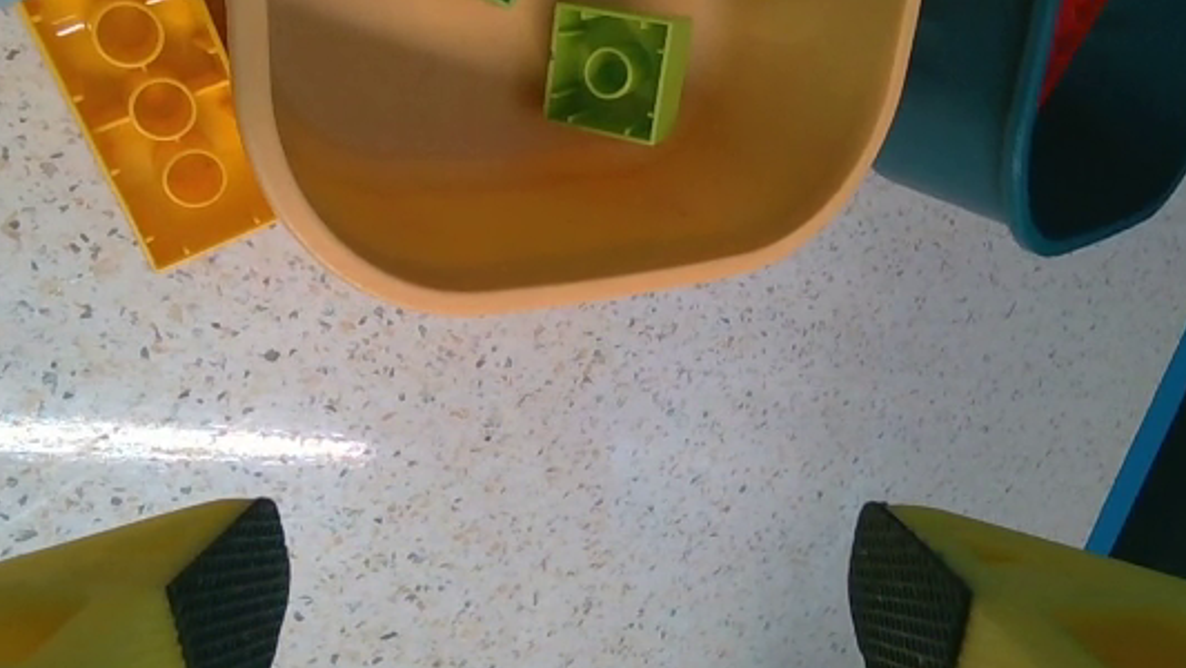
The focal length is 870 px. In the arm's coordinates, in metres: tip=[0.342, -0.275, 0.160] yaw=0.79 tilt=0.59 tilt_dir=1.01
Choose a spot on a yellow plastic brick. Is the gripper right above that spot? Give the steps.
Yellow plastic brick: at (123, 30)
Spot straight below the gripper: (324, 287)
Offset right in the picture ≈ -0.022 m
Offset up in the picture ≈ 0.045 m
Picture right, in the arm's axes = (cos(yaw), sin(yaw)) = (cos(0.79), sin(0.79)) = (0.704, 0.710)
Picture up, in the arm's axes = (-sin(yaw), cos(yaw)) = (-0.710, 0.704)
Move = offset right × picture right + offset up × picture up = -0.022 × (0.704, 0.710) + 0.045 × (-0.710, 0.704) = (-0.047, 0.016) m
Target = tip + move = (0.342, -0.275) + (-0.047, 0.016) = (0.295, -0.259) m
Length of the move = √((-0.047)² + 0.016²) = 0.050 m
Lined up (within 0.02 m)? 0.050 ≥ 0.02, so no
